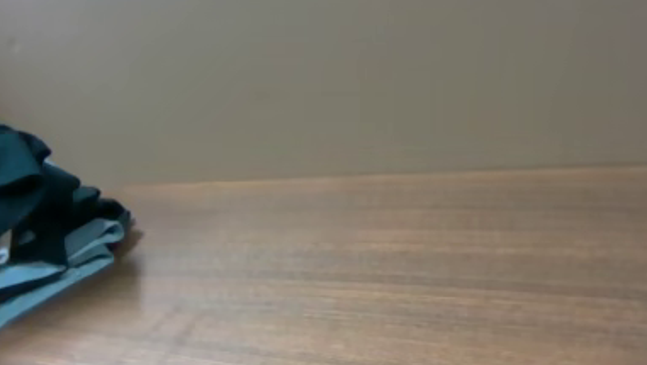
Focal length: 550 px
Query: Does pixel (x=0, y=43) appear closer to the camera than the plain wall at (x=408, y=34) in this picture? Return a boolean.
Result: False
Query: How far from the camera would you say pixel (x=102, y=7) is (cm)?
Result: Roughly 74.5 centimetres.
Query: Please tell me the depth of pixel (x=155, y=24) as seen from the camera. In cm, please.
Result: Roughly 72.0 centimetres.
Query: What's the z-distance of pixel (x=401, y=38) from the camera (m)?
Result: Roughly 0.593 metres.
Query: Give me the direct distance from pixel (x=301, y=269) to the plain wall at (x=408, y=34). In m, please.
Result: Roughly 0.270 metres.
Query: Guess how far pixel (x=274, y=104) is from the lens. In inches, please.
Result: Roughly 27.5 inches.
